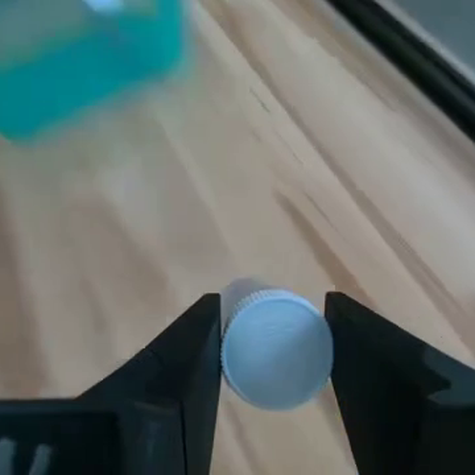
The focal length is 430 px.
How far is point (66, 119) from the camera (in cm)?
34.3
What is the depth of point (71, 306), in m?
0.266
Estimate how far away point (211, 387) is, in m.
0.083
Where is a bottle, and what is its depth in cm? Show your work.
Pixel: (277, 346)
Endpoints: (277, 288), (277, 409)
Size in pixels = 409 - 288 = 121 px
Physical size ≈ 2.6 cm
Distance from the camera = focal length · physical size / size in pixels = 430 · 2.6 / 121 = 9.2 cm
